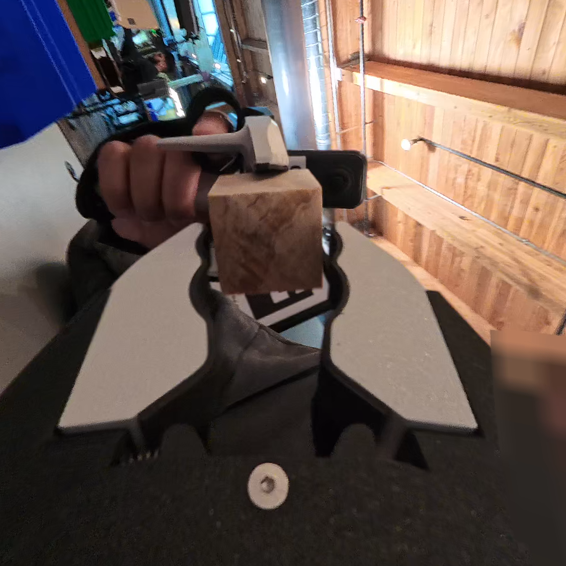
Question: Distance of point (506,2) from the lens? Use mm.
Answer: 2272mm

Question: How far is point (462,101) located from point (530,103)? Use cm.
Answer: 48.0cm

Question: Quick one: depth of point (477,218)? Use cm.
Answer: 342.8cm

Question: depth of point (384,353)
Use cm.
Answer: 7.6cm

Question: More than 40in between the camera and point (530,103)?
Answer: yes

